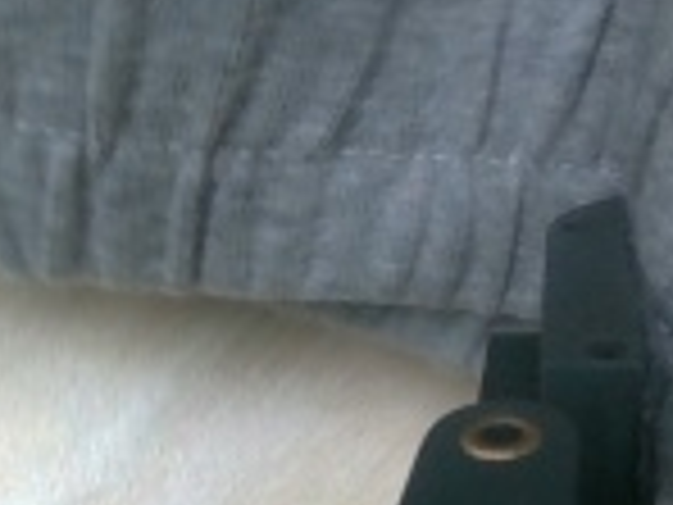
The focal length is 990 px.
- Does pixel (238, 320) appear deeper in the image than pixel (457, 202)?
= yes
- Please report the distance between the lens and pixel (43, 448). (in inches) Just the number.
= 5.2
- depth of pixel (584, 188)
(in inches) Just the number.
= 3.9
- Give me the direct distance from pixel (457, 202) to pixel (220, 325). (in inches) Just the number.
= 1.9
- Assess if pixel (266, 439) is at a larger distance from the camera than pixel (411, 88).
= yes
